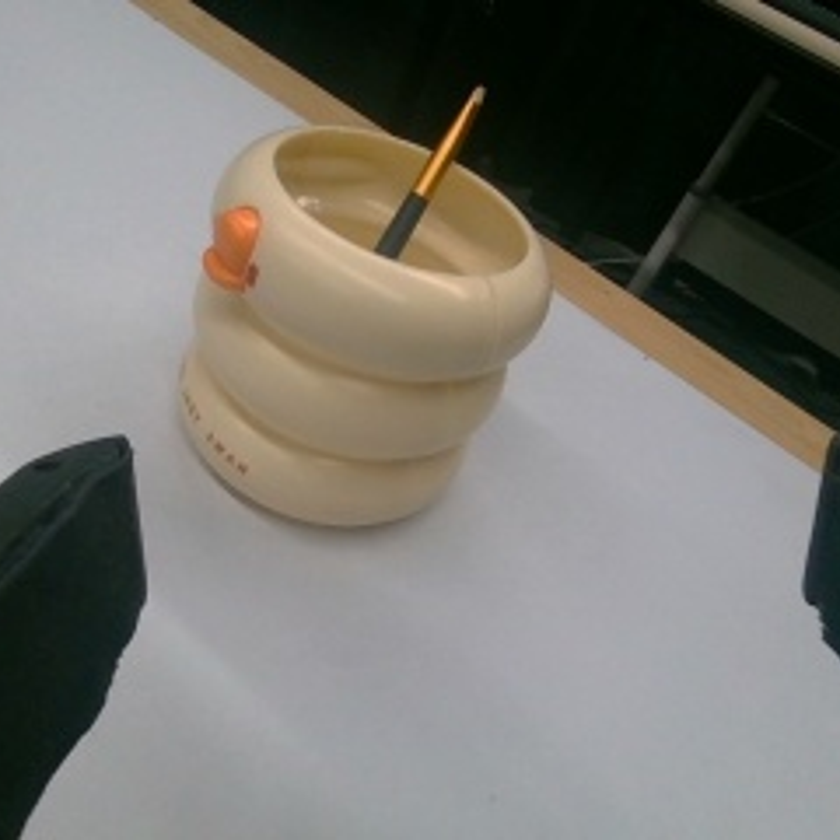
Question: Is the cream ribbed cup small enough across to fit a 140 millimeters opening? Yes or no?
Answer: Yes

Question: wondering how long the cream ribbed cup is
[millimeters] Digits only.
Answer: 129

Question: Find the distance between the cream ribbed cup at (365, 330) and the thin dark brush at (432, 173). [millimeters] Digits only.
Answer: 78

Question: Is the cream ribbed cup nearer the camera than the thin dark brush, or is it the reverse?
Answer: cream ribbed cup

